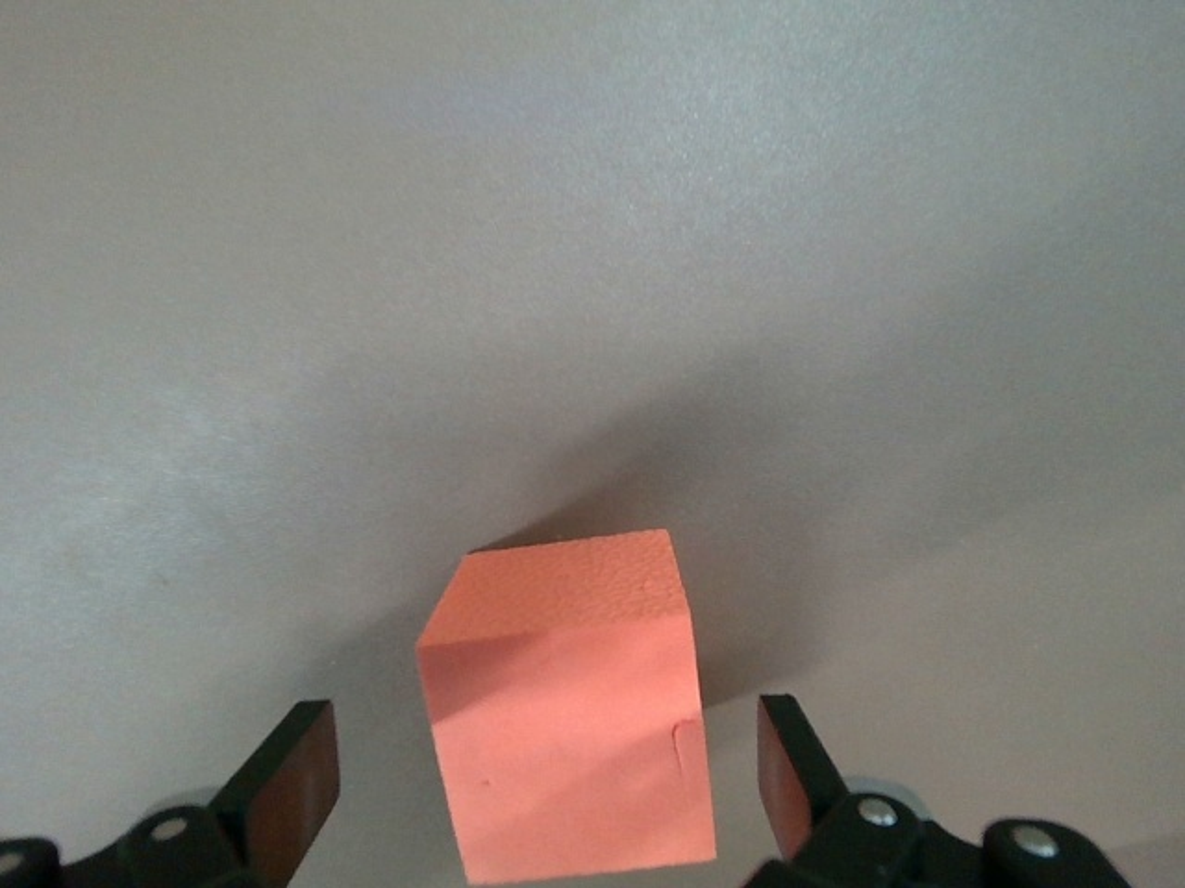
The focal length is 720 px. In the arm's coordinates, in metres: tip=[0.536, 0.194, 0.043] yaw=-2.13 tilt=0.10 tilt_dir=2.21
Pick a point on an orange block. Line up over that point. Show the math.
Orange block: pixel (558, 648)
Where the gripper would land: (550, 707)
Offset right in the picture ≈ 0.003 m
Offset up in the picture ≈ 0.022 m
Picture right, in the arm's axes = (cos(yaw), sin(yaw)) = (cos(-2.13), sin(-2.13)) = (-0.531, -0.848)
Picture up, in the arm's axes = (-sin(yaw), cos(yaw)) = (0.848, -0.531)
Move = offset right * picture right + offset up * picture up = 0.003 * (-0.531, -0.848) + 0.022 * (0.848, -0.531) = (0.017, -0.014) m
New position = tip + move = (0.536, 0.194) + (0.017, -0.014) = (0.553, 0.180) m
Distance to move = sqrt(0.017^2 + (-0.014)^2) = 0.022 m
Lined up before moving (within 0.02 m)? 0.022 >= 0.02, so no
